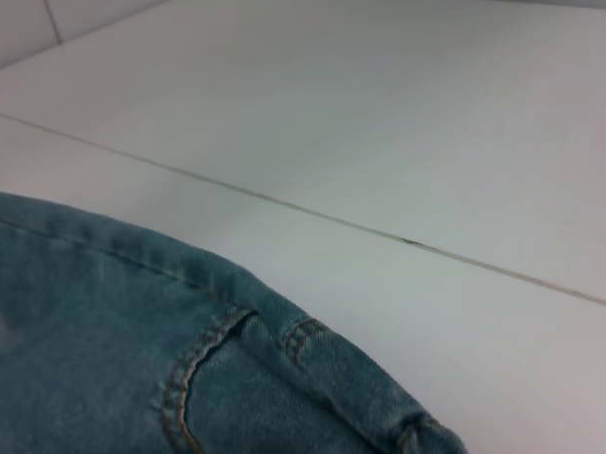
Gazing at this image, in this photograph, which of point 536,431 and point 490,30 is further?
point 490,30

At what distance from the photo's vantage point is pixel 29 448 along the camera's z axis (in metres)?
0.320

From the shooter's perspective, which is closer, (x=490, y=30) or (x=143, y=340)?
(x=143, y=340)

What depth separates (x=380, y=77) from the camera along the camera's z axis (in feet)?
2.321

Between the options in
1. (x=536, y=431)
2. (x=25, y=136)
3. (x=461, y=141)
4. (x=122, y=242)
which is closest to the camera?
(x=536, y=431)

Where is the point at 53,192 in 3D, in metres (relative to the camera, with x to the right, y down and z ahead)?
(-0.231, -0.032, 0.566)

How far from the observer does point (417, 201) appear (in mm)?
484

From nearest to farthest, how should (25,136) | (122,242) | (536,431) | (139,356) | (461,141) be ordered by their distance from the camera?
(536,431)
(139,356)
(122,242)
(461,141)
(25,136)

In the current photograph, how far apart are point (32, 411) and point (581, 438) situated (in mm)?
290

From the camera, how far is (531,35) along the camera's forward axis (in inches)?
30.30

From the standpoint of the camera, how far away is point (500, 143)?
0.545 metres

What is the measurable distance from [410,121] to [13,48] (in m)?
0.596

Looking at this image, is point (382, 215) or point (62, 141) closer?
point (382, 215)

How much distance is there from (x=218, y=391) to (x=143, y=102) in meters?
0.484

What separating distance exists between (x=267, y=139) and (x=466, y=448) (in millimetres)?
386

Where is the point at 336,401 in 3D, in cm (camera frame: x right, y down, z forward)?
(1.7, 8.9, 30.8)

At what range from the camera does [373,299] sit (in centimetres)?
39.5

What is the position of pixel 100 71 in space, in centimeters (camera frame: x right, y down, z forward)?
(-27.5, -21.2, 82.8)

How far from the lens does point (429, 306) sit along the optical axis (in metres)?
0.384

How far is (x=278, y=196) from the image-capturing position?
51.4cm

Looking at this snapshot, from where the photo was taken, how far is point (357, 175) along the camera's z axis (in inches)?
20.78

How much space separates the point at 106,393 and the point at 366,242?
0.677 ft

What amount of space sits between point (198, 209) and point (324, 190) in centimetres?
10.9
